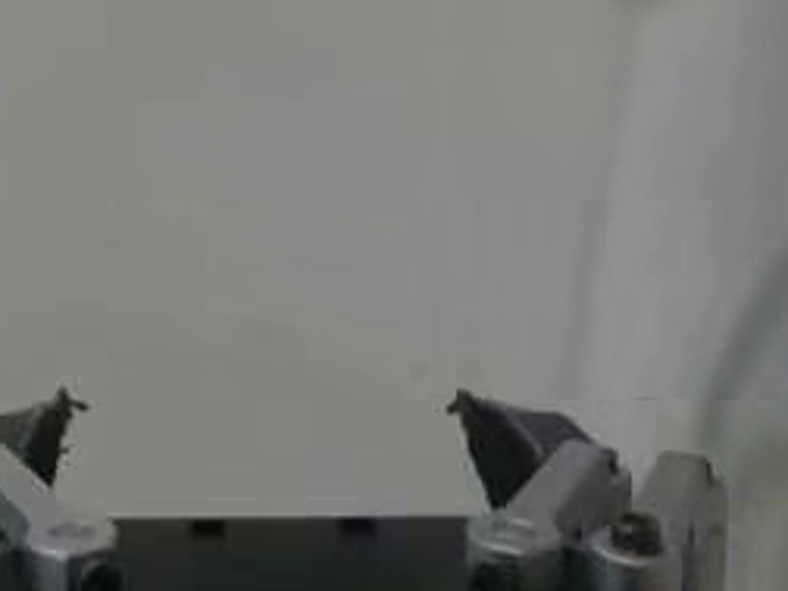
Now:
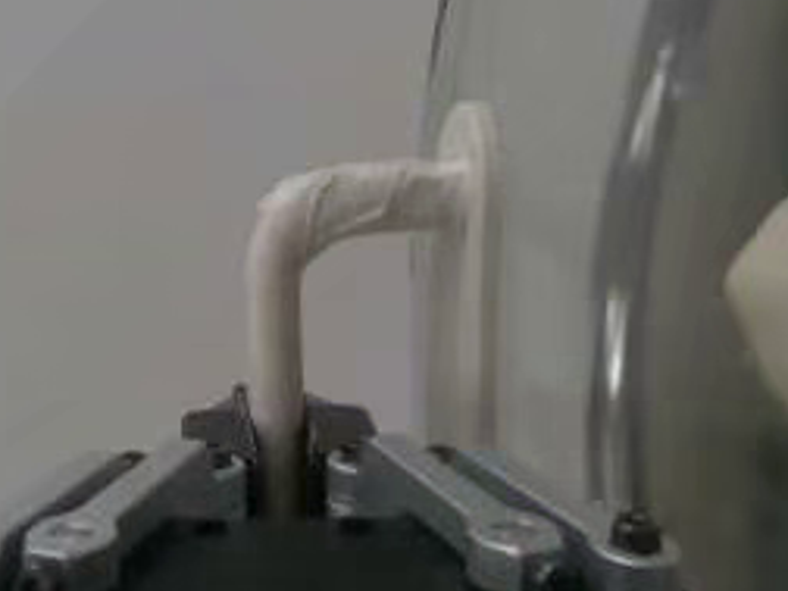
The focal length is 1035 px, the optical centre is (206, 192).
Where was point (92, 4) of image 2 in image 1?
out of view
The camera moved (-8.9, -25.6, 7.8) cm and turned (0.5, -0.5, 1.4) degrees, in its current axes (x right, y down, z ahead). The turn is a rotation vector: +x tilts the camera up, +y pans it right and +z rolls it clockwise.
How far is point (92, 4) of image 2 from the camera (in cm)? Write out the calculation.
Same point in image 1: out of view, so can't triangulate
Estimated depth ~ 55.6 cm
